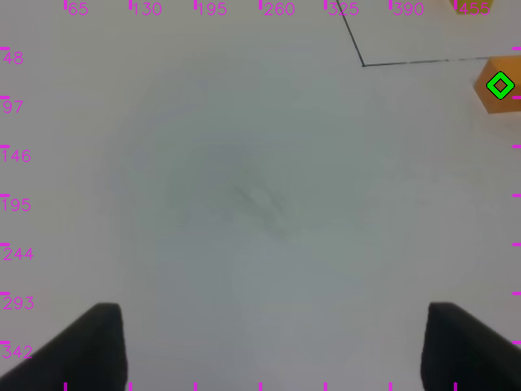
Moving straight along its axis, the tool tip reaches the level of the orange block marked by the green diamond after 35.4 centimetres.
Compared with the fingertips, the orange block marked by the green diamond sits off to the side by 25.6 centimetres right.
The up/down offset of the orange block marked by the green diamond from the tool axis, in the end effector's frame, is 0.9 centimetres up.
